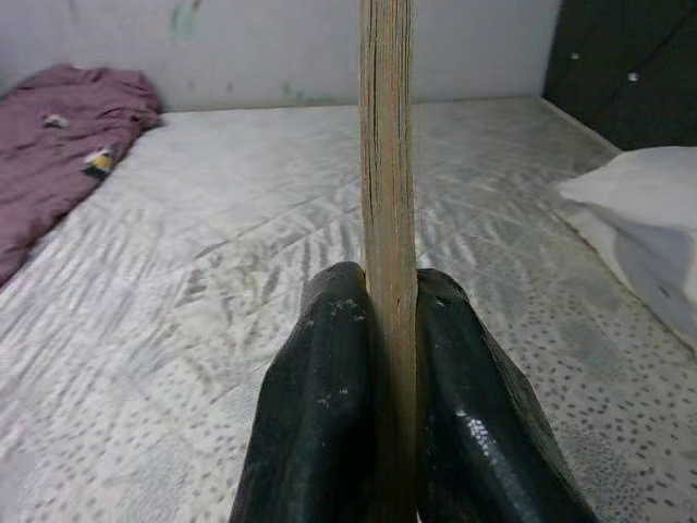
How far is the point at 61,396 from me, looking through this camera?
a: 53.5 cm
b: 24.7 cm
a
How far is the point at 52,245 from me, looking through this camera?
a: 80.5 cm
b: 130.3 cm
a
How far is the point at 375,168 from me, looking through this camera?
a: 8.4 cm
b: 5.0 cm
a
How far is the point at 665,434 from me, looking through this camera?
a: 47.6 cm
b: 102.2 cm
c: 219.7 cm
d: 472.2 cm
a
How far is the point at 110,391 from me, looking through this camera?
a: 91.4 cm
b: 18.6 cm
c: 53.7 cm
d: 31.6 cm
c
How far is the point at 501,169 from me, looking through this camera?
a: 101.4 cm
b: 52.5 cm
a
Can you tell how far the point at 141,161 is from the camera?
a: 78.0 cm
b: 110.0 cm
b
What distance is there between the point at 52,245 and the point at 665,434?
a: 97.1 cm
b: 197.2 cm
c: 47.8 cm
a
